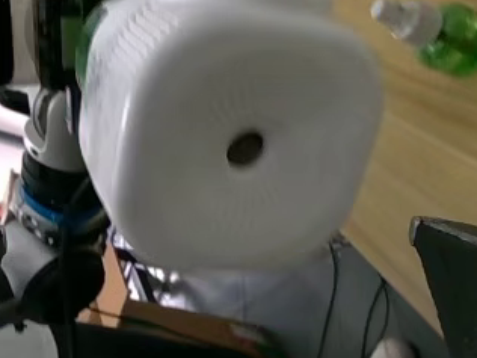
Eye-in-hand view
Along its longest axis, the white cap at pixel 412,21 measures 46 millimeters.
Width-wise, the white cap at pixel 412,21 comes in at 24 millimeters.
